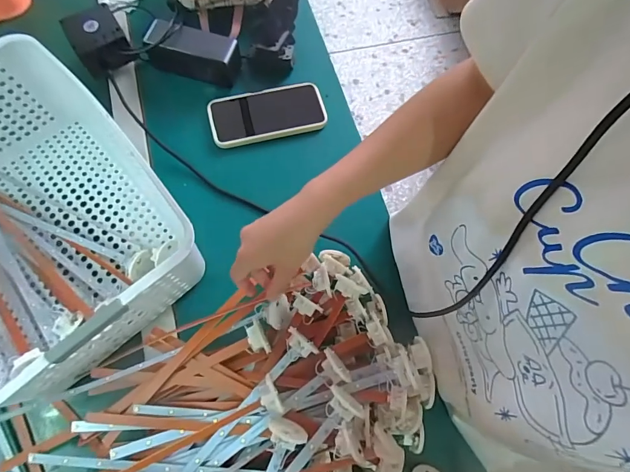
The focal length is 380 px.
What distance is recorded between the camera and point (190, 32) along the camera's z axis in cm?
52.8

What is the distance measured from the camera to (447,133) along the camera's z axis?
0.32m

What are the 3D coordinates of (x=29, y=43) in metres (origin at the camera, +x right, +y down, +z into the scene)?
(-0.323, -0.219, 0.421)

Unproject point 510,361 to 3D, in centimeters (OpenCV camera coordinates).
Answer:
(15.3, 9.8, 29.7)

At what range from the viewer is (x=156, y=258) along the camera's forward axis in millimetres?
439

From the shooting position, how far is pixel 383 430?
0.37 meters

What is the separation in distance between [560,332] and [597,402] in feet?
0.14

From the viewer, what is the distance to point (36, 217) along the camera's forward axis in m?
0.48

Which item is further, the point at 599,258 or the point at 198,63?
the point at 198,63

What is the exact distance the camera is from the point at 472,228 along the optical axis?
309mm

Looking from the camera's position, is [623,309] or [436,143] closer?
[623,309]

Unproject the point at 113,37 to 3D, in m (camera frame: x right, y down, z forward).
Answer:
(-0.278, -0.275, 0.514)

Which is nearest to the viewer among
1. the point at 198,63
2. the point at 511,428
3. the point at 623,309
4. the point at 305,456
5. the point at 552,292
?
the point at 623,309

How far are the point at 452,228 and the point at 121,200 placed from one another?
0.41 metres

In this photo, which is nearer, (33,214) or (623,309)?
(623,309)

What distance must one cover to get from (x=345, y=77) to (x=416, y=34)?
409 mm

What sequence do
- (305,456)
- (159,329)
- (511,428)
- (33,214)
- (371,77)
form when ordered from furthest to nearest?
(371,77) > (33,214) > (159,329) > (305,456) > (511,428)

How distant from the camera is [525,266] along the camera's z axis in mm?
252

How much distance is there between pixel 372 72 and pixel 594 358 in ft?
4.97

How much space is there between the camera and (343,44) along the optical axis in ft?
5.18

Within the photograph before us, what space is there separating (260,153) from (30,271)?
0.33m

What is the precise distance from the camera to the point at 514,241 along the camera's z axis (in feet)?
0.85

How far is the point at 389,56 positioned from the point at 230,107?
1.25 meters
